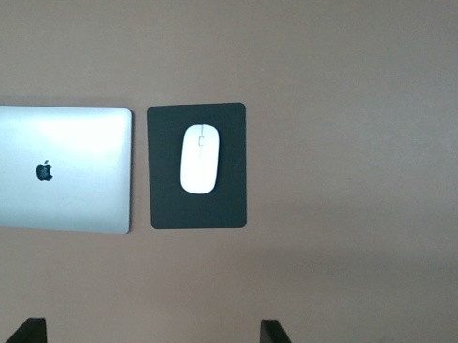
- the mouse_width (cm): 6
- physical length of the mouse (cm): 11
